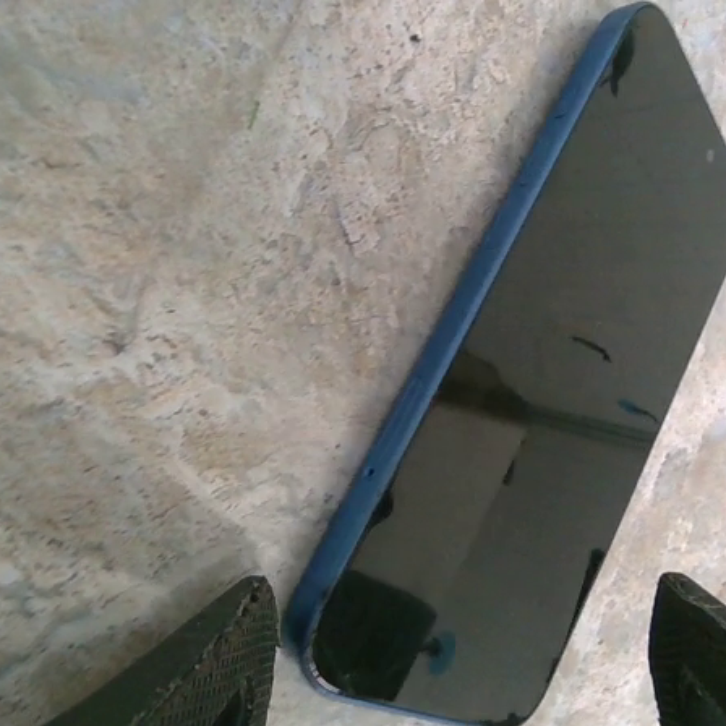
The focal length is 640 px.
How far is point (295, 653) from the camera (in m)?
0.099
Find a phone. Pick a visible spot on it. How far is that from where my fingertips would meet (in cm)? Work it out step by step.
Where the fingertips would meet: pixel (462, 610), depth ≈ 9.6 cm
Phone: pixel (439, 600), depth ≈ 11.3 cm
Forward = object depth − fingertip depth = 11.3 − 9.6 = 1.7 cm
Right of the fingertips ≈ -0.4 cm
Down from the fingertips ≈ 0.4 cm
Straight-line distance = √(forward² + right² + down²) = √(1.7² + (-0.4)² + 0.4²) = 1.8 cm
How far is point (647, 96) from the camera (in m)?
0.130
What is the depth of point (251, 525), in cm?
9.5
